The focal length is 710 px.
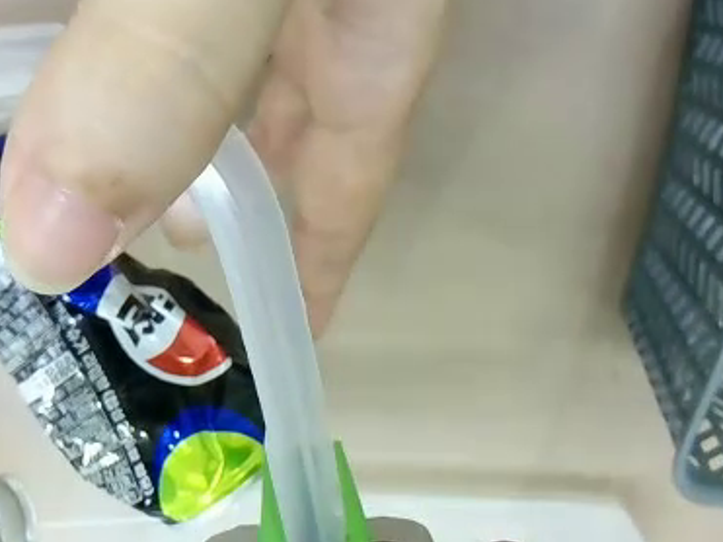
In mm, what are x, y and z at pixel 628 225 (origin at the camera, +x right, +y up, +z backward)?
(132, 24, -334)

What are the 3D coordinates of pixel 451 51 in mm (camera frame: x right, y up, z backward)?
(41, 98, -306)

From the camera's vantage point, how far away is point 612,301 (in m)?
0.349

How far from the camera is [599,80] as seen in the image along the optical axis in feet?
1.008

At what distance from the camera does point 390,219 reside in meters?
0.337

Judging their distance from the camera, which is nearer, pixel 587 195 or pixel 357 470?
pixel 587 195

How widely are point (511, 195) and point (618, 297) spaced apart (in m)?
0.080

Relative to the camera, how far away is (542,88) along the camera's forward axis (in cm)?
31.0

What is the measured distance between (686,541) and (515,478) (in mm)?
141

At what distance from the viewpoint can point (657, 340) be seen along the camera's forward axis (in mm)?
287

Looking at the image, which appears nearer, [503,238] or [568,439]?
[503,238]

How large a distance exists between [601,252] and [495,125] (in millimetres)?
83

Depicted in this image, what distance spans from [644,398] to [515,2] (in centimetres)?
22.1

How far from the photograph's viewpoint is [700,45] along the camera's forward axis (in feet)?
0.918

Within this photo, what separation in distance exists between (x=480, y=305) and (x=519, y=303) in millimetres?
20

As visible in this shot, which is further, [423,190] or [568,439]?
[568,439]

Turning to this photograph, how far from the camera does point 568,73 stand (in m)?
0.307

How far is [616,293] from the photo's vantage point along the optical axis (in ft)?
1.143

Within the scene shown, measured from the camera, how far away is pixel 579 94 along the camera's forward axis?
12.22 inches

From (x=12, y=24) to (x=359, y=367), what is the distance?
250mm

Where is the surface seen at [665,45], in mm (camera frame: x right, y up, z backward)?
(142, 106, -299)
